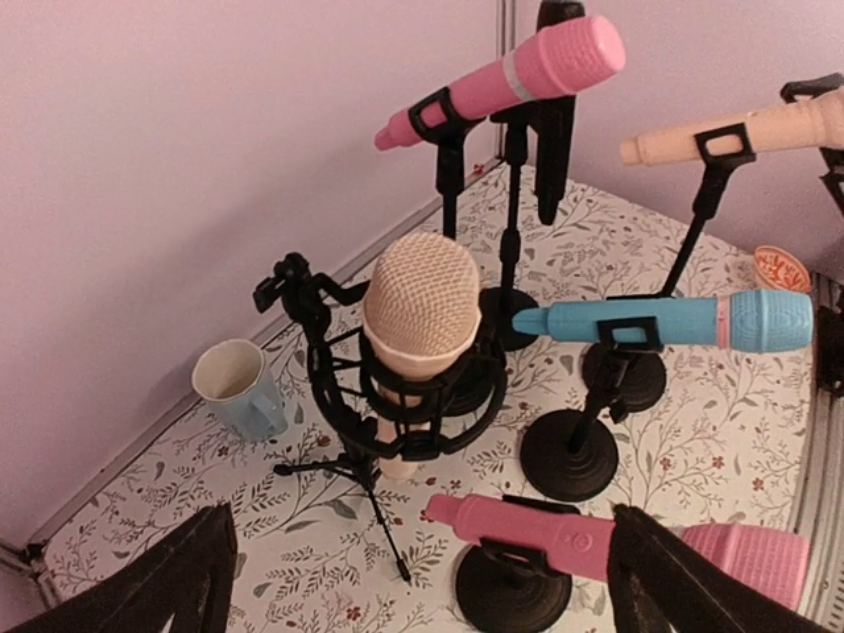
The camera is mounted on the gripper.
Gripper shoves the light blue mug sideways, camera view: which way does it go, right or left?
left
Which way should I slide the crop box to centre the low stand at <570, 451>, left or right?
right
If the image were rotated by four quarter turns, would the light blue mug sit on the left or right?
left
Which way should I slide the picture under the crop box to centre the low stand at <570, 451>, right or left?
left
